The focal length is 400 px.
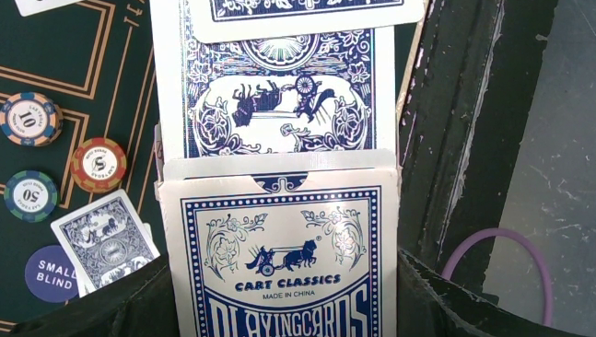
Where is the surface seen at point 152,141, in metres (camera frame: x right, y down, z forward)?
(-0.120, -0.022, 0.332)

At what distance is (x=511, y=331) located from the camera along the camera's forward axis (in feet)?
0.21

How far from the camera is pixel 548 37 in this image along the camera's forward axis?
348 millimetres

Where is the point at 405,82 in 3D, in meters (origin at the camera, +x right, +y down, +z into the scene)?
(0.095, -0.075, 0.345)

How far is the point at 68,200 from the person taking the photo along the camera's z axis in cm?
32.8

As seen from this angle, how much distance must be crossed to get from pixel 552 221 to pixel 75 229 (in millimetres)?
414

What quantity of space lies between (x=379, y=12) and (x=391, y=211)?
0.05m

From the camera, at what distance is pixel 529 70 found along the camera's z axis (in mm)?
347

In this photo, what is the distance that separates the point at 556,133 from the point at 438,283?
12.93 inches

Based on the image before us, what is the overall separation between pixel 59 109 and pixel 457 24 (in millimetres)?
343

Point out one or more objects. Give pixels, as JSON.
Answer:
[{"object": "blue-and-white playing card box", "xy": [281, 308]}]

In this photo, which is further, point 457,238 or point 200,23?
point 457,238

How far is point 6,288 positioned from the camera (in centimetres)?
32.5

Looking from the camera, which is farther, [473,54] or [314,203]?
[473,54]

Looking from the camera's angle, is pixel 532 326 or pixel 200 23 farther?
pixel 200 23

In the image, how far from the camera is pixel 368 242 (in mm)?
110

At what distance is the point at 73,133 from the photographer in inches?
12.91

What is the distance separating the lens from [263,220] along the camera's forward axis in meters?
0.11
